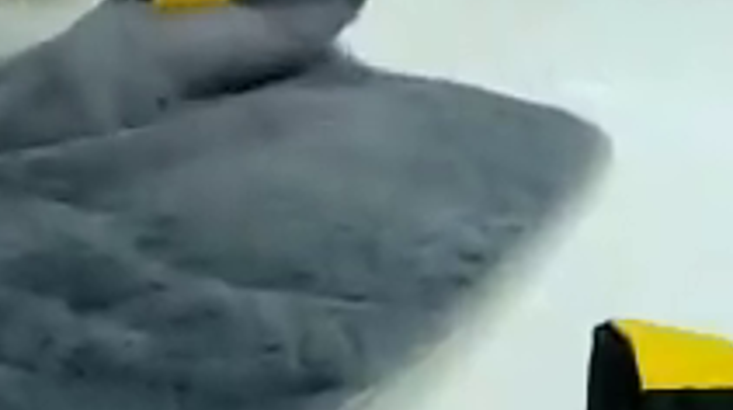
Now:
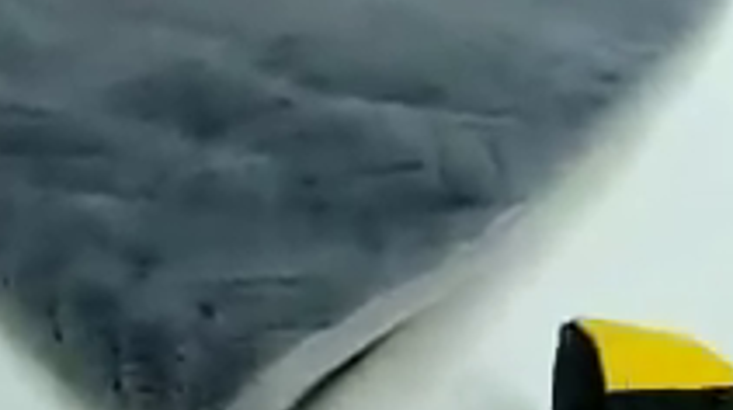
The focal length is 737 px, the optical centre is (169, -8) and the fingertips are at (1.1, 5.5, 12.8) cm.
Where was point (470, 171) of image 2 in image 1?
[330, 356]
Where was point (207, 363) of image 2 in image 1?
out of view
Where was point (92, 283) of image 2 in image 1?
out of view
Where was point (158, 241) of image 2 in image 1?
[38, 409]
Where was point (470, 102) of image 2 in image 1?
[337, 286]
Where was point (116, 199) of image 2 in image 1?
[1, 367]
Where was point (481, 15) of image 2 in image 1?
[357, 194]
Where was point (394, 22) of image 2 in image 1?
[272, 203]
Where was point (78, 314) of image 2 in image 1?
out of view
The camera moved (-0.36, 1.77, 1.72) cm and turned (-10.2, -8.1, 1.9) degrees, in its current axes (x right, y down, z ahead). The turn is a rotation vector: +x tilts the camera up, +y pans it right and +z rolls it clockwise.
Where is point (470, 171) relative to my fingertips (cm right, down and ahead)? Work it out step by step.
Same point in image 1: (330, 356)
Lens distortion: too large to triangulate
Depth ~ 17.0 cm
Right of the camera ~ 7.5 cm
Down from the camera ~ 4.5 cm
Offset = (right, down, depth) - fingertips = (7.5, 4.5, 17.0) - (1.1, 5.5, 12.8) = (6.4, -1.0, 4.2) cm
Would closing now pinch that exact spot? no
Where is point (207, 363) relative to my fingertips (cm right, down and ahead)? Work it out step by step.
Same point in image 1: out of view, so can't triangulate
Depth ~ 12.0 cm
Right of the camera ~ 0.7 cm
Down from the camera ~ 6.6 cm
Offset = (right, down, depth) - fingertips = (0.7, 6.6, 12.0) - (1.1, 5.5, 12.8) = (-0.4, 1.1, -0.8) cm
Would closing now pinch that exact spot? maybe
